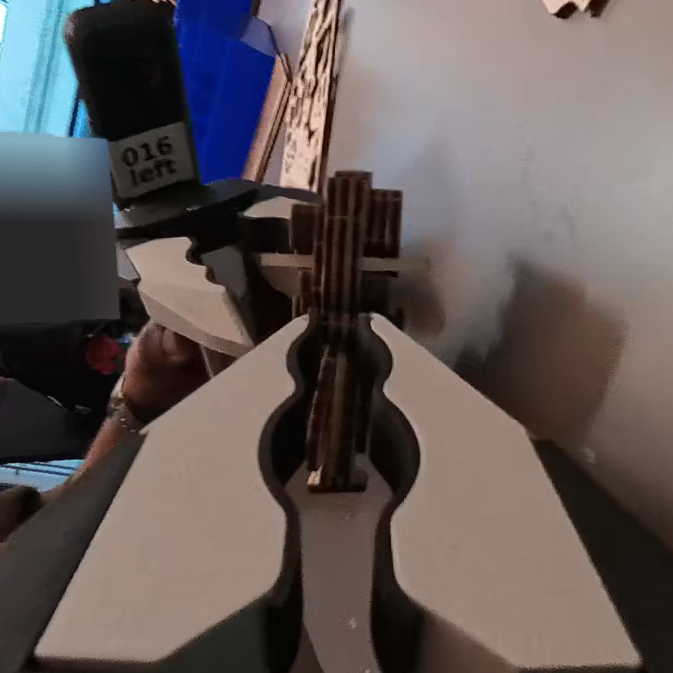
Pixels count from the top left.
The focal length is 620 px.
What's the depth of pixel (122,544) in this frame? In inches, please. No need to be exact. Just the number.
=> 3
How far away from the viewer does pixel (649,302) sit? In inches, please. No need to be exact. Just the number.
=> 5
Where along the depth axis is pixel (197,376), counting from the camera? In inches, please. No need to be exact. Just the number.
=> 12
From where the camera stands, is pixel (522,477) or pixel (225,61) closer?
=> pixel (522,477)
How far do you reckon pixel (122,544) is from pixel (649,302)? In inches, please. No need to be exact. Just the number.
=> 4
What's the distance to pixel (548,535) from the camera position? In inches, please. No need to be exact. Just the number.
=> 3
